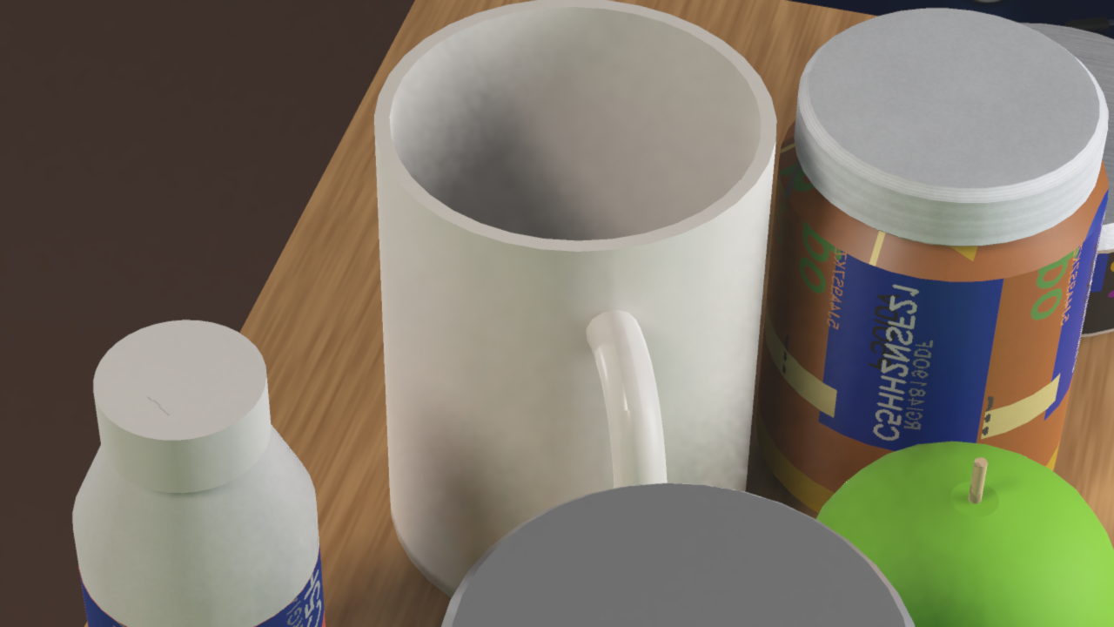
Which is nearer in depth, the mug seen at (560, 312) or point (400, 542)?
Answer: the mug seen at (560, 312)
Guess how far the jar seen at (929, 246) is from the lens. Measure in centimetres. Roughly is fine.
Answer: approx. 53 cm
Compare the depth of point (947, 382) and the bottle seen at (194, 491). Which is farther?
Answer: point (947, 382)
